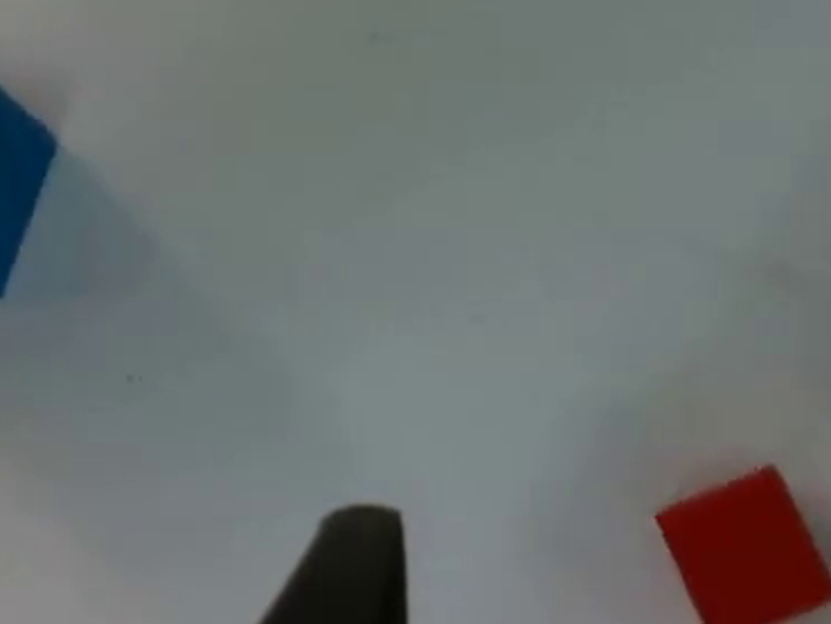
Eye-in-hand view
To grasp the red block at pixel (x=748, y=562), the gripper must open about 3cm.
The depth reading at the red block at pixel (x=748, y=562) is 30cm.
